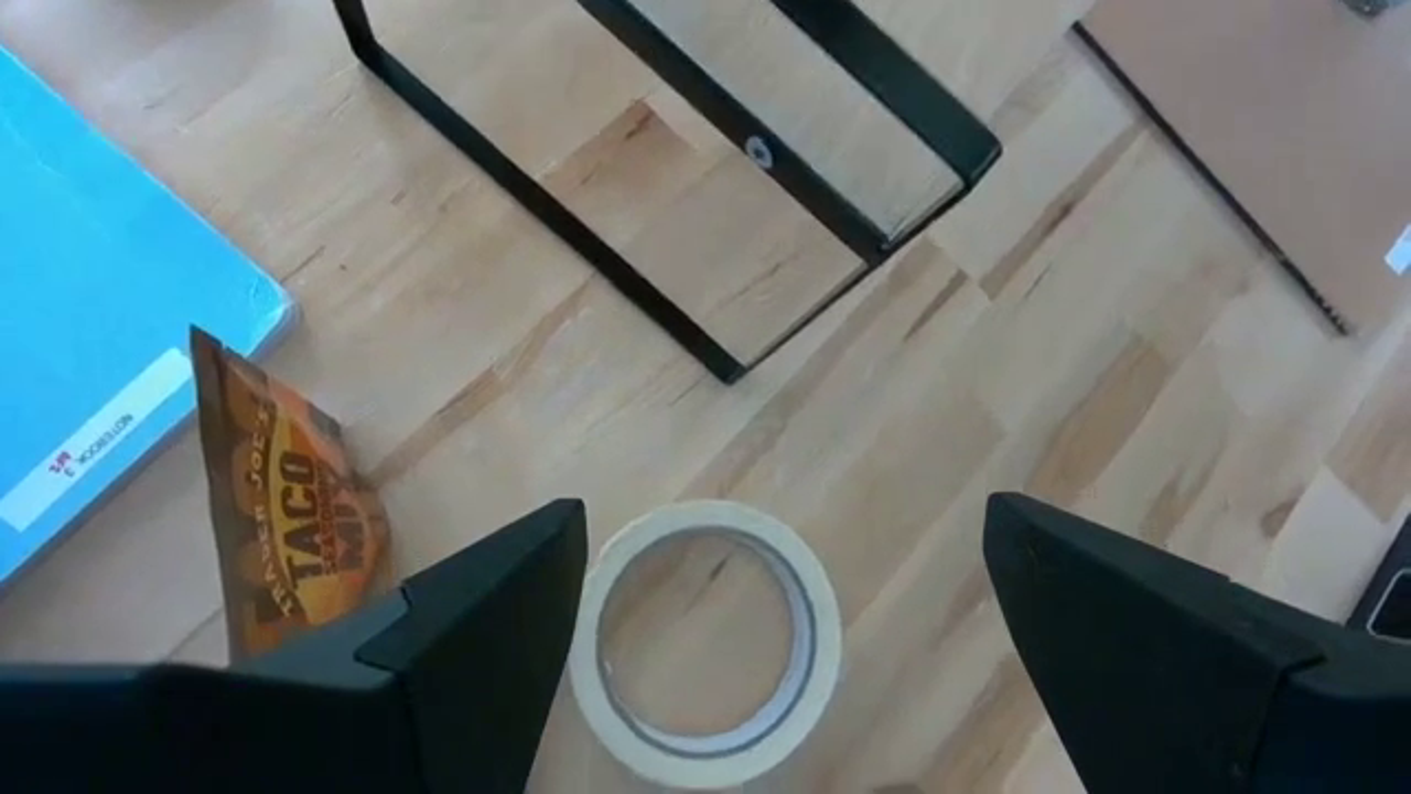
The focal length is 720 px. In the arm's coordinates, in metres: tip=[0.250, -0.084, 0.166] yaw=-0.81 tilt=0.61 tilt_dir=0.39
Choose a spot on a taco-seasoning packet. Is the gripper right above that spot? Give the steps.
Taco-seasoning packet: pixel (281, 526)
Where the gripper would land: (629, 545)
Gap right in the image ≈ -0.095 m
Gap up in the image ≈ 0.003 m
Image right, in the arm's axes = (cos(yaw), sin(yaw)) = (cos(-0.81), sin(-0.81)) = (0.689, -0.724)
Image up, in the arm's axes = (-sin(yaw), cos(yaw)) = (0.724, 0.689)
Move = gap right × image right + gap up × image up = -0.095 × (0.689, -0.724) + 0.003 × (0.724, 0.689) = (-0.063, 0.071) m
Target = tip + move = (0.250, -0.084) + (-0.063, 0.071) = (0.187, -0.013) m
Length of the move = √((-0.063)² + 0.071²) = 0.095 m
Lined up (within 0.02 m)? 0.095 ≥ 0.02, so no
